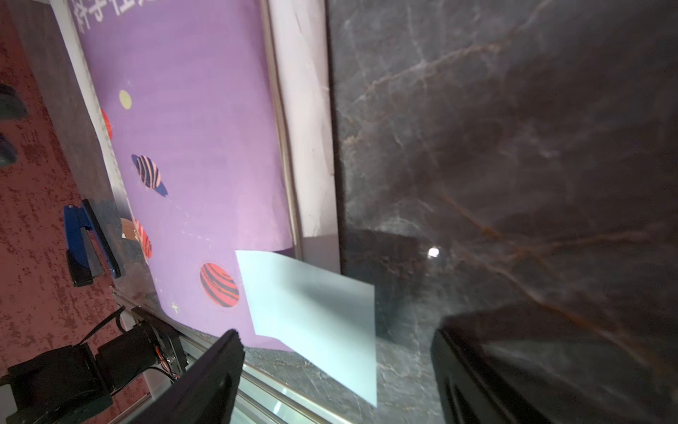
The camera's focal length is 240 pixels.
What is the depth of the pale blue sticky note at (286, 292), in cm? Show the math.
Real size ≈ 8.7 cm
Edge pixels: (238, 263), (375, 347)
Size in the image = √((375 - 238)² + (347 - 263)²) = 161 px
Distance from the camera = focal length · real size / size in the image = 240 · 8.7 / 161 = 13.0 cm
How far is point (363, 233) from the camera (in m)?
0.107
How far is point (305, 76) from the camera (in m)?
0.100
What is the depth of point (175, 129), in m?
0.123
